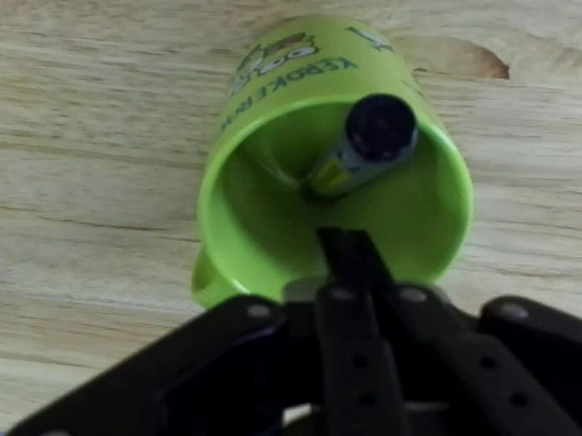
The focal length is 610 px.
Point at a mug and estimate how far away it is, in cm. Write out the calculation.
Location: (325, 84)
Edges: (205, 167), (454, 144)
Size in the image = √((454 - 205)² + (167 - 144)²) = 250 px
Real size ≈ 7.3 cm
Distance = focal length × real size / size in the image = 610 × 7.3 / 250 = 17.8 cm
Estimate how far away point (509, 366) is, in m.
0.096
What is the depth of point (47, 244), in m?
0.324
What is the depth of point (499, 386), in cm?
9.2
